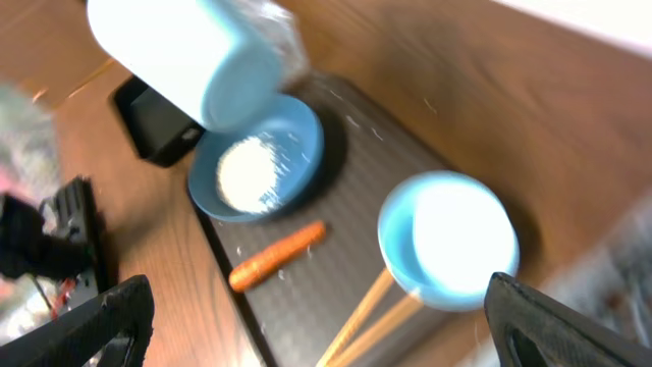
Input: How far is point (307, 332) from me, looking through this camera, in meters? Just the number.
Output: 0.363
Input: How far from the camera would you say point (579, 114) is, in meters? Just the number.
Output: 0.378
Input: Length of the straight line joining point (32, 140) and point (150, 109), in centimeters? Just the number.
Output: 49.3
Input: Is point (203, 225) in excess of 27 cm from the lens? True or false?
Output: True
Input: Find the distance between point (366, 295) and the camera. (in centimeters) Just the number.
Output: 36.1
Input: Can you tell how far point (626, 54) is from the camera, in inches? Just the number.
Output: 15.4
